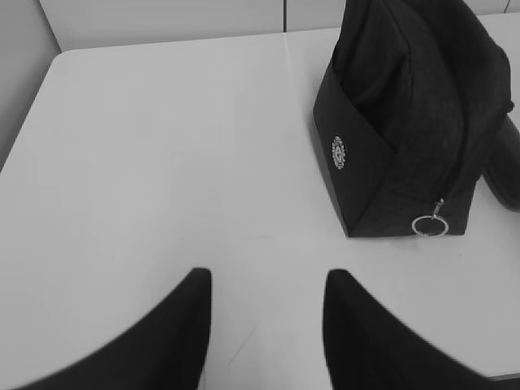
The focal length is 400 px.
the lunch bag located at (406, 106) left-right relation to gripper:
right
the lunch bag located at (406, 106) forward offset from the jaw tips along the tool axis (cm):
20.8
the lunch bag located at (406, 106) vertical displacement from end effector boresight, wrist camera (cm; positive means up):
1.9
